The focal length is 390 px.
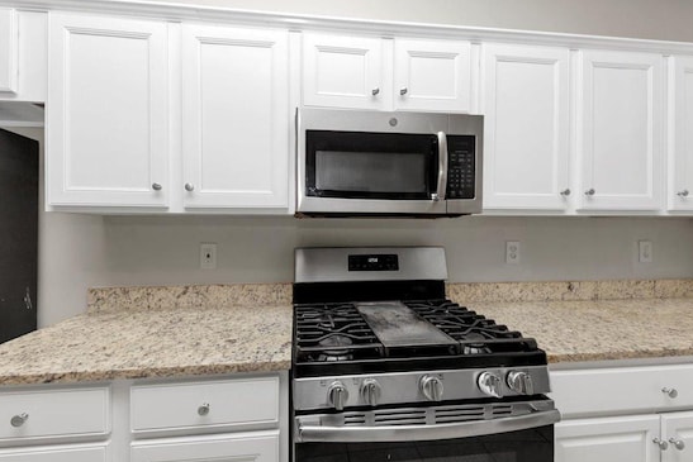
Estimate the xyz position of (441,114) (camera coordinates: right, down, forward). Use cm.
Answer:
(38, -47, 158)

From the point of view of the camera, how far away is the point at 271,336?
1.38 m

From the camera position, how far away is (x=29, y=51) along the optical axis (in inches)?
55.1

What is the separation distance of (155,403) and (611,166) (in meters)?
2.04

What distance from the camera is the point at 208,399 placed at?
1131 millimetres

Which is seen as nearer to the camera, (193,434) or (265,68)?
(193,434)

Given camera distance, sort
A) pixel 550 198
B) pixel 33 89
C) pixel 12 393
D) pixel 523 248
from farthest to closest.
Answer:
pixel 523 248 > pixel 550 198 > pixel 33 89 > pixel 12 393

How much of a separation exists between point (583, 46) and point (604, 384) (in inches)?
55.8

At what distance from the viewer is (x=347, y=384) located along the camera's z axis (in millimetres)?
1102

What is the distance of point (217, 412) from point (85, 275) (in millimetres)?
1084

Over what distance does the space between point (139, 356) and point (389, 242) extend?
121 centimetres

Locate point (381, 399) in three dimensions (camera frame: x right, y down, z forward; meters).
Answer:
(0.10, 0.48, 1.11)

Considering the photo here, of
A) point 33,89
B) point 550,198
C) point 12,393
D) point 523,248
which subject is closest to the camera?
point 12,393

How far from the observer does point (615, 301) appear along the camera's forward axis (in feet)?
6.86

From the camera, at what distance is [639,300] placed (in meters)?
2.14

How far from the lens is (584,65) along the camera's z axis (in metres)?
1.77

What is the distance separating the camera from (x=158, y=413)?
3.64ft

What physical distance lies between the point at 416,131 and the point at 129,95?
1.11 meters

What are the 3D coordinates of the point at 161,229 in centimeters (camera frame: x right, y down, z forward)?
(-87, -1, 181)

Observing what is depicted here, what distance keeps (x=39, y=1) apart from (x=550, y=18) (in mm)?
2358

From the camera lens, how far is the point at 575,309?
6.19 ft

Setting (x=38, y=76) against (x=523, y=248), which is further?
(x=523, y=248)

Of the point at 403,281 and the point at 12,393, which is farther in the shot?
the point at 403,281
